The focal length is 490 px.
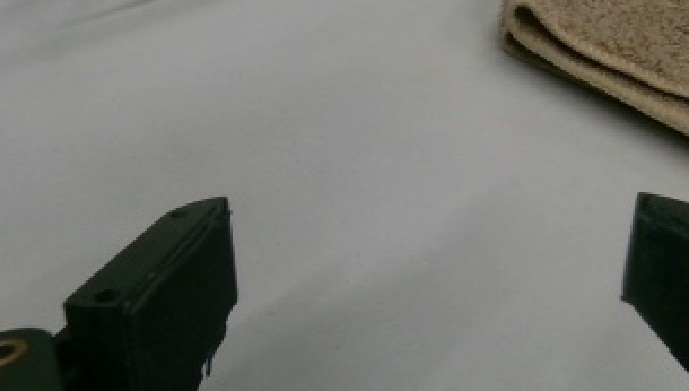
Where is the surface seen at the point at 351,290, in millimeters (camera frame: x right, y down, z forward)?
(2, 26, 133)

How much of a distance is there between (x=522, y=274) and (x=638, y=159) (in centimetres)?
6.6

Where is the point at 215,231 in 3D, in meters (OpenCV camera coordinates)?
(-0.022, 0.006, 0.086)

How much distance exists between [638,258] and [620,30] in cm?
12.3

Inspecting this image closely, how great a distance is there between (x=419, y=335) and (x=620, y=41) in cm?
13.0

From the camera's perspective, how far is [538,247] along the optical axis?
0.467ft

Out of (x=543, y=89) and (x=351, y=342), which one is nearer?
(x=351, y=342)

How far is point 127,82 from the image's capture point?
0.556ft

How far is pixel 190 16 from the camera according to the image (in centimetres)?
18.9

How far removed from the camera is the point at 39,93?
0.165 m

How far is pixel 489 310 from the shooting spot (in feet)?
0.430

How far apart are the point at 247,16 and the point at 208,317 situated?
5.50 inches

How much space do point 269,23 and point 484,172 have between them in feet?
0.326

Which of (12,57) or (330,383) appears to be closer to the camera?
(330,383)

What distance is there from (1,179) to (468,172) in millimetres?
139

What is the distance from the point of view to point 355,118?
16.5 cm

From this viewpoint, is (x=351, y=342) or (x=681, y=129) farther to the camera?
(x=681, y=129)

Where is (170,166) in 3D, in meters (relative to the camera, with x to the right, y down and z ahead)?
(-0.052, -0.009, 0.152)

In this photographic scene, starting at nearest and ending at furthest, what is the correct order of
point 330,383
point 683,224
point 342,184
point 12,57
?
1. point 683,224
2. point 330,383
3. point 342,184
4. point 12,57

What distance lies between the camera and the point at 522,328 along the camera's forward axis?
12.9cm

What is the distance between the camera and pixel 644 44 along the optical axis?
0.169 meters

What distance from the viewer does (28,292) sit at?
130 mm

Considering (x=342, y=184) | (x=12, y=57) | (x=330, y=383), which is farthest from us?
(x=12, y=57)
